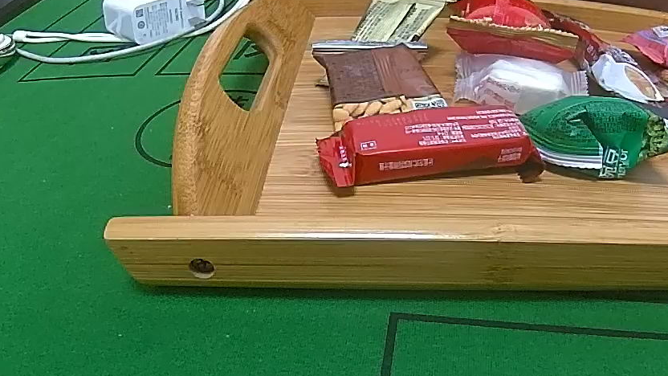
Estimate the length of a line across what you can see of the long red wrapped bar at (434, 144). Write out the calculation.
Physical size ≈ 7.9 cm
Edges: (318, 150), (530, 140)
Size in pixels = √((530 − 318)² + (150 − 140)²) = 212 px
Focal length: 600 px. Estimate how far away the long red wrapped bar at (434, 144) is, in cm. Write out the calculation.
Depth = focal length × physical size ÷ size in pixels = 600 × 7.9 ÷ 212 = 22.4 cm
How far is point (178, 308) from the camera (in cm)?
18.9
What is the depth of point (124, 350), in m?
0.175
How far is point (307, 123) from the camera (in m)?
0.257
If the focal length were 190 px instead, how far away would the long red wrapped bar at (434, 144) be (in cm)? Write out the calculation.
Depth = focal length × physical size ÷ size in pixels = 190 × 7.9 ÷ 212 = 7.1 cm
